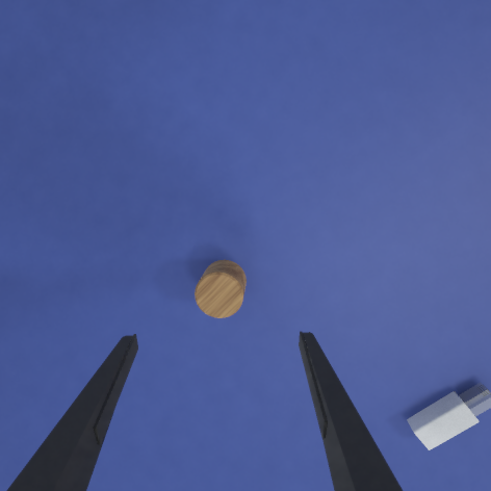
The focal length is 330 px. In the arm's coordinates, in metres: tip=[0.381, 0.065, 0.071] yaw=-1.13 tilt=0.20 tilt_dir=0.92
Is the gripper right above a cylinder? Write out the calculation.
Cylinder: pixel (221, 289)
Spot straight below the gripper: (233, 290)
Gap right in the image: about -0.006 m
Gap up in the image: about -0.001 m
Image right, in the arm's axes = (cos(yaw), sin(yaw)) = (cos(-1.13), sin(-1.13)) = (0.427, -0.904)
Image up, in the arm's axes = (-sin(yaw), cos(yaw)) = (0.904, 0.427)
Move = gap right * image right + gap up * image up = -0.006 * (0.427, -0.904) + (-0.001) * (0.904, 0.427) = (-0.003, 0.005) m
Goal = tip + move = (0.381, 0.065) + (-0.003, 0.005) = (0.378, 0.070) m
Length of the move = sqrt((-0.003)^2 + 0.005^2) = 0.006 m
Lined up (within 0.02 m)? 0.006 < 0.02, so yes
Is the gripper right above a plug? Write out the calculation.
Plug: pixel (450, 415)
Spot straight below the gripper: (233, 290)
Gap right in the image: about 0.125 m
Gap up in the image: about -0.080 m
Image right, in the arm's axes = (cos(yaw), sin(yaw)) = (cos(-1.13), sin(-1.13)) = (0.427, -0.904)
Image up, in the arm's axes = (-sin(yaw), cos(yaw)) = (0.904, 0.427)
Move = gap right * image right + gap up * image up = 0.125 * (0.427, -0.904) + (-0.080) * (0.904, 0.427) = (-0.019, -0.147) m
Goal = tip + move = (0.381, 0.065) + (-0.019, -0.147) = (0.362, -0.082) m
Length of the move = sqrt((-0.019)^2 + (-0.147)^2) = 0.148 m
Lined up (within 0.02 m)? 0.148 >= 0.02, so no
